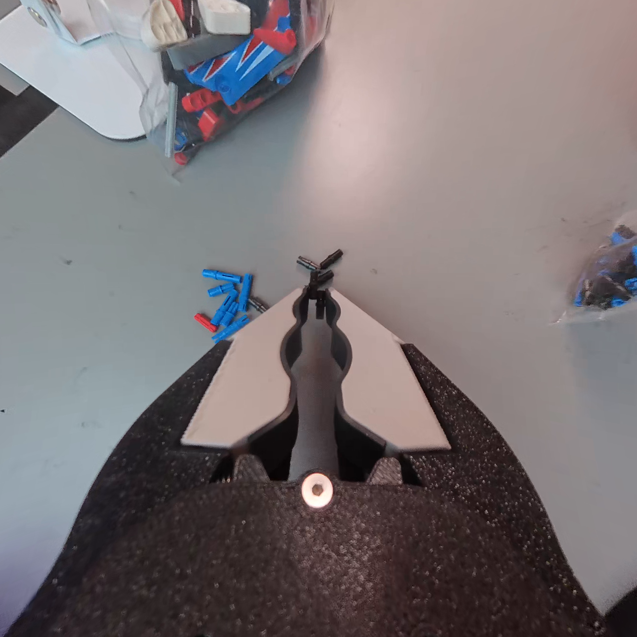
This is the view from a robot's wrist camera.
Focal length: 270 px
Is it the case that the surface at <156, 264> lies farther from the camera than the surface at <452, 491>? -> Yes.
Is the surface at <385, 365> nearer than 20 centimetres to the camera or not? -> Yes.
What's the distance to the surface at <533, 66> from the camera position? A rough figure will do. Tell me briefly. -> Looks like 21 centimetres.
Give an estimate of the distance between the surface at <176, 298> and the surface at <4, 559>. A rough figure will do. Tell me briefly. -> 15 centimetres or so.
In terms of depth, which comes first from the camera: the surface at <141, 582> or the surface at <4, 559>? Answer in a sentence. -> The surface at <141, 582> is the nearer one.
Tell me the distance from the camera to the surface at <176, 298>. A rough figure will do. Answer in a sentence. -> Its depth is about 17 centimetres.
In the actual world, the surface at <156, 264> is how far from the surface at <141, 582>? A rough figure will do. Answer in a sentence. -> That's roughly 17 centimetres.
